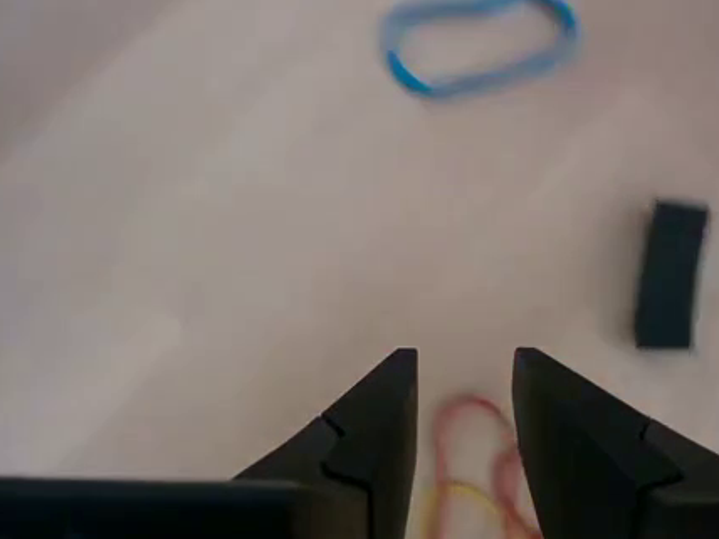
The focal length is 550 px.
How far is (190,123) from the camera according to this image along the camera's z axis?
0.673 ft

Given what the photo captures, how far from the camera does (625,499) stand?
5.8 centimetres

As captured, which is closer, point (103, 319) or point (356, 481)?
point (356, 481)

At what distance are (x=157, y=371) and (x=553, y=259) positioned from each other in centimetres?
14.9

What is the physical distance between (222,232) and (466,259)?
0.089 metres

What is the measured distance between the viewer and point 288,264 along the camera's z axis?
0.656ft

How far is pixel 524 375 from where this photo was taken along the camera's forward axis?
9.3 cm

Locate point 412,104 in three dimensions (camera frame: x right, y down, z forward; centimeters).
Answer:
(2.0, -6.2, 20.4)

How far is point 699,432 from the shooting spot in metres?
0.190

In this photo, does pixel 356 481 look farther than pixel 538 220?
No

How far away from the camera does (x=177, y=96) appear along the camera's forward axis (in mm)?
206

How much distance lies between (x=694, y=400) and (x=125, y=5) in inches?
10.16

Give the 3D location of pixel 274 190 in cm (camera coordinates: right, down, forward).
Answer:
(-3.1, -2.9, 20.2)

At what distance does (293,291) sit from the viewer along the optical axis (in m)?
0.199

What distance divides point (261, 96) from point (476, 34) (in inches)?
3.34

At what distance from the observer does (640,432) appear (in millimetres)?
67

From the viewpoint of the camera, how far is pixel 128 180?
0.669 ft

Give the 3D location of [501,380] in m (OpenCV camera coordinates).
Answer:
(0.052, 0.040, 0.194)

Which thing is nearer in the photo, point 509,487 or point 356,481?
point 356,481

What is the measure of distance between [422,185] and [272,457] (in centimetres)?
15.0

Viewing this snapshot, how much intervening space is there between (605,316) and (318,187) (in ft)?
0.382
